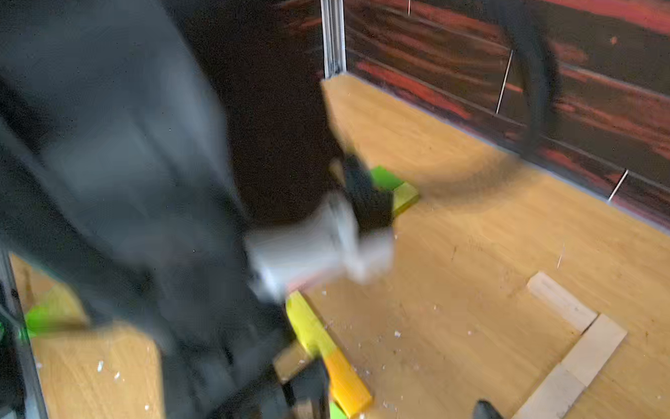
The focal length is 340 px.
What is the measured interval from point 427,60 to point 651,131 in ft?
1.279

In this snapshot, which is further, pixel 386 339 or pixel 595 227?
pixel 595 227

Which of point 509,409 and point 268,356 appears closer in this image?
point 268,356

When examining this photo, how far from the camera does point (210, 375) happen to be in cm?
16.3

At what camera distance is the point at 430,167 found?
0.588 meters

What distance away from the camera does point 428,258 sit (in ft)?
1.478

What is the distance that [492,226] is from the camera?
48.4cm

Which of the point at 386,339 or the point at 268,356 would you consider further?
the point at 386,339

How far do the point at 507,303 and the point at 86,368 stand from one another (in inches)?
19.20

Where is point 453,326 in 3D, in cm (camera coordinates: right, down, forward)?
(13.9, 12.7, 37.9)

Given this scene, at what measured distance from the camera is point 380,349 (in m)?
0.367

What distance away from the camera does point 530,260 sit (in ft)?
1.428

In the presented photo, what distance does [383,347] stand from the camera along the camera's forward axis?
1.208ft

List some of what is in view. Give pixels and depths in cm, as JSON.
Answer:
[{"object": "pale blocks", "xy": [546, 402], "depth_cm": 30.3}]

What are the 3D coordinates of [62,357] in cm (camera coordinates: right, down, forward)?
(-30.7, 15.7, 39.8)

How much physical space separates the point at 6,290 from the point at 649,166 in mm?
882

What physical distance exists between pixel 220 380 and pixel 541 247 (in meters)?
0.450

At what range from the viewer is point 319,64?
85.5 centimetres
